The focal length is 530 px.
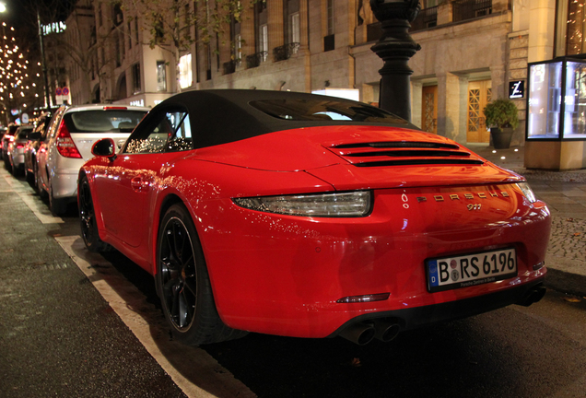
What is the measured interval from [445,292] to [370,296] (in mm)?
384

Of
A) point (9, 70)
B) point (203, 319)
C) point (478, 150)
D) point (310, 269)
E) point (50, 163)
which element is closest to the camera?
point (310, 269)

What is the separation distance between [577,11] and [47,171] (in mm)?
16325

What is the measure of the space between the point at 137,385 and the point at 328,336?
3.15 feet

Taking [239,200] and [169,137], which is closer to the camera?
[239,200]

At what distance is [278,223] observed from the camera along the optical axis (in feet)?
7.47

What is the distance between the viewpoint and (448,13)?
20453mm

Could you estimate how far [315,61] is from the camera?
2755 cm

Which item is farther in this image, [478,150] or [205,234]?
[478,150]

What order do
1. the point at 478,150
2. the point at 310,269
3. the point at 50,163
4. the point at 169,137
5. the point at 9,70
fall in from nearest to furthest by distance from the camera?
1. the point at 310,269
2. the point at 169,137
3. the point at 50,163
4. the point at 478,150
5. the point at 9,70

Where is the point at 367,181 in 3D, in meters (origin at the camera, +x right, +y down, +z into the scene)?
(0.32, -0.07, 2.31)

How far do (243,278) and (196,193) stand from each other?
54 cm

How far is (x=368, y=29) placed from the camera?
80.3 ft

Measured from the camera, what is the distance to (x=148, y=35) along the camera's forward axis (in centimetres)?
4531

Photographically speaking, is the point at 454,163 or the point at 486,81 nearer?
the point at 454,163

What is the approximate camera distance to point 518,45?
1783 centimetres

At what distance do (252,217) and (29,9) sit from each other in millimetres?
44823

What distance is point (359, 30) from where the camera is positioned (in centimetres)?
2480

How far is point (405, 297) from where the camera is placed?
229cm

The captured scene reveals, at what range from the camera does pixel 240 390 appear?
248 cm

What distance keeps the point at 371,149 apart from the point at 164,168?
131 centimetres

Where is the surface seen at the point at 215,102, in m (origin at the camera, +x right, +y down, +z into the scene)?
(-0.47, -0.59, 3.24)

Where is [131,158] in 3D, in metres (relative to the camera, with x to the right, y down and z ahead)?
(-1.20, -0.30, 3.94)
